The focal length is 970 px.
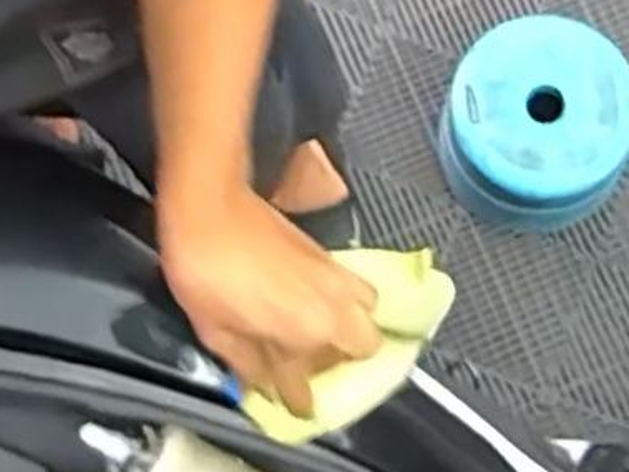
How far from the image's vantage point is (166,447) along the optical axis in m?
0.69

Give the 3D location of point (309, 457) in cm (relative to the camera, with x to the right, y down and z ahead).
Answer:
(0.0, 12.8, 57.9)

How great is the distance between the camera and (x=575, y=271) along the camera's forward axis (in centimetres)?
131.6

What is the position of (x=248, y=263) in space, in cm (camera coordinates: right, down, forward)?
(-3.1, 1.3, 49.6)

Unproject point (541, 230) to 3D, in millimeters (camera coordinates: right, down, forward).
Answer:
(308, -8, 1284)

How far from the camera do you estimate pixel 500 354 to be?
1.31 meters

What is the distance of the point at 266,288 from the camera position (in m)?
0.50

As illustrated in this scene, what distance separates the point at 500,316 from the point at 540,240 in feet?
0.39

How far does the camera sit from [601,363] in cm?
129.3

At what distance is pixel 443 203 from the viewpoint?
4.411 feet

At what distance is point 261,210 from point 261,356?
0.09m

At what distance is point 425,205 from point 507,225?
117mm

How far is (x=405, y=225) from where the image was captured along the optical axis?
134.2 cm

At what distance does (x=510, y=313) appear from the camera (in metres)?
1.31

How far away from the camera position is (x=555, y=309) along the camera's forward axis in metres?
1.31
